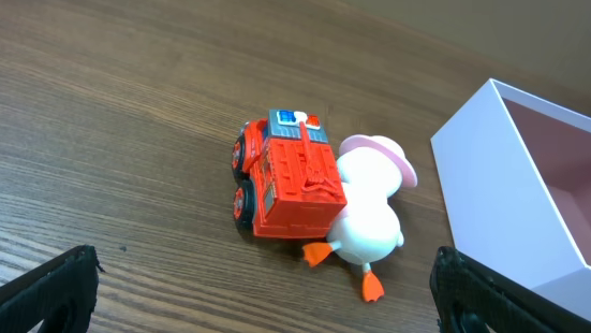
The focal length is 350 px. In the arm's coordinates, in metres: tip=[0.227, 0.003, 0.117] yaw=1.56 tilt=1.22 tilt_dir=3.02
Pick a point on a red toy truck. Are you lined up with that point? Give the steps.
Red toy truck: pixel (287, 178)
Where the gripper would land if it went straight down: below the picture
Error right in the picture ≈ 0.034 m
Error up in the picture ≈ 0.083 m
Picture right, in the arm's axes = (cos(yaw), sin(yaw)) = (cos(1.56), sin(1.56)) = (0.011, 1.000)
Picture up, in the arm's axes = (-sin(yaw), cos(yaw)) = (-1.000, 0.011)
Move = error right * picture right + error up * picture up = 0.034 * (0.011, 1.000) + 0.083 * (-1.000, 0.011) = (-0.083, 0.035) m
New position = tip + move = (0.227, 0.003) + (-0.083, 0.035) = (0.144, 0.038) m
Length of the move = sqrt((-0.083)^2 + 0.035^2) = 0.090 m
Lined up (within 0.02 m)? 0.090 >= 0.02, so no
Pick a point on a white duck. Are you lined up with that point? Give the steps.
White duck: pixel (368, 210)
Where the gripper would land if it went straight down: below the picture
Error right in the picture ≈ 0.099 m
Error up in the picture ≈ 0.086 m
Picture right, in the arm's axes = (cos(yaw), sin(yaw)) = (cos(1.56), sin(1.56)) = (0.011, 1.000)
Picture up, in the arm's axes = (-sin(yaw), cos(yaw)) = (-1.000, 0.011)
Move = error right * picture right + error up * picture up = 0.099 * (0.011, 1.000) + 0.086 * (-1.000, 0.011) = (-0.085, 0.100) m
New position = tip + move = (0.227, 0.003) + (-0.085, 0.100) = (0.142, 0.103) m
Length of the move = sqrt((-0.085)^2 + 0.100^2) = 0.131 m
Lined up (within 0.02 m)? 0.131 >= 0.02, so no
